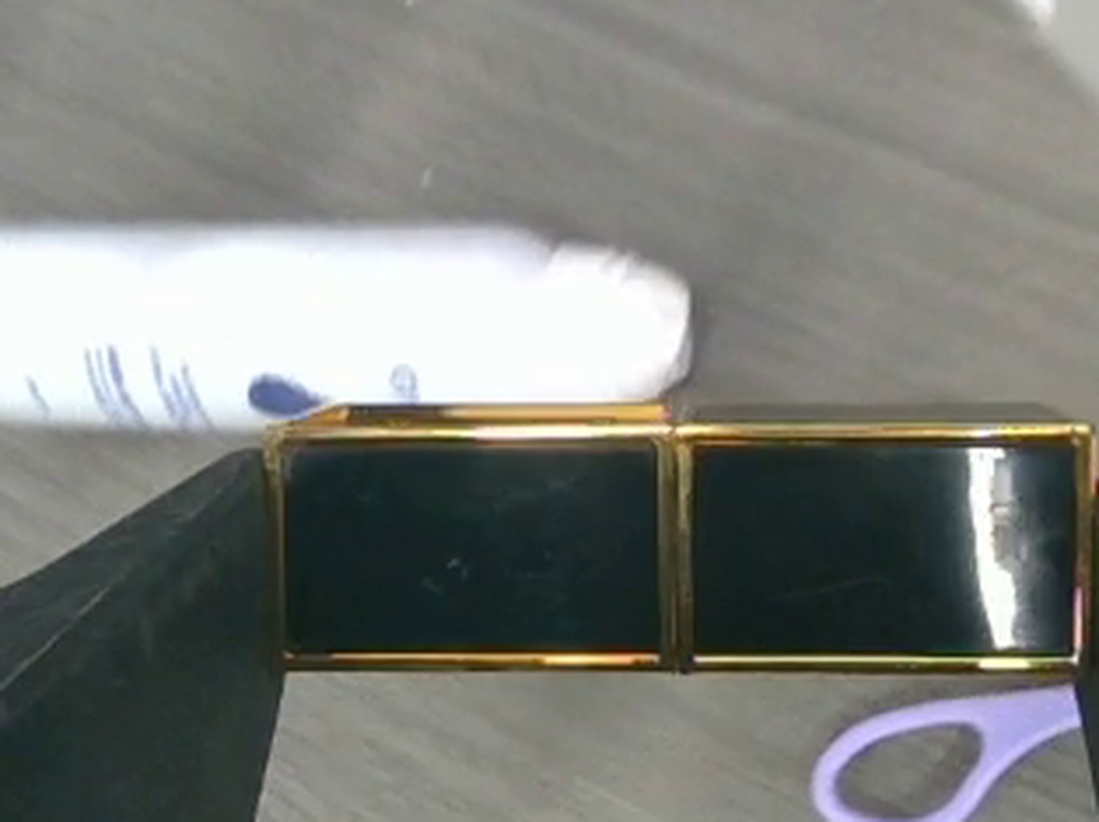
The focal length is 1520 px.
<question>Can you estimate how wide the eyeshadow palette @ (505, 536) actually is, in cm? Answer in a sentence.</question>
<answer>Side to side, the width of the eyeshadow palette @ (505, 536) is about 2.3 centimeters.</answer>
<question>The eyeshadow palette @ (505, 536) length, in cm? Answer in a sentence.</question>
<answer>The physical length of the eyeshadow palette @ (505, 536) comes to roughly 7.3 centimeters.</answer>
<question>Of the eyeshadow palette @ (505, 536) and the purple eyelash curler, which is a longer way from the camera? Answer in a sentence.</question>
<answer>Depth comparison of the eyeshadow palette @ (505, 536) and the purple eyelash curler: the farther is the purple eyelash curler.</answer>
